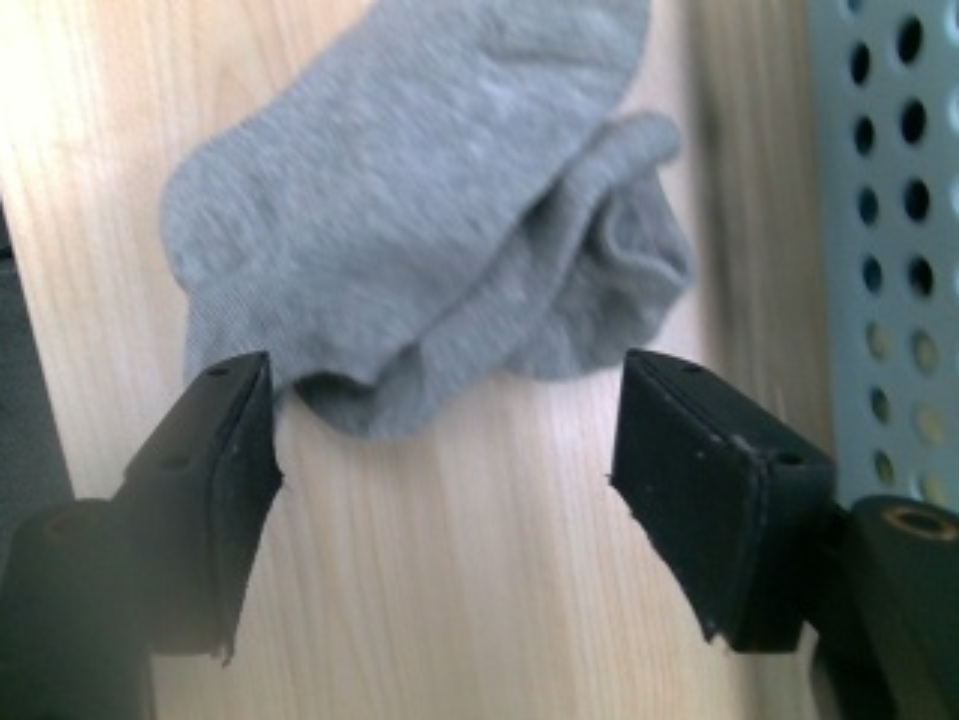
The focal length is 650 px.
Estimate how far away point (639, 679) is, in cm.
19.0
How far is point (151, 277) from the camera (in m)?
0.182
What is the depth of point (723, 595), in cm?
7.5
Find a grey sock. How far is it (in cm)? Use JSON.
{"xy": [391, 217], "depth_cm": 15.6}
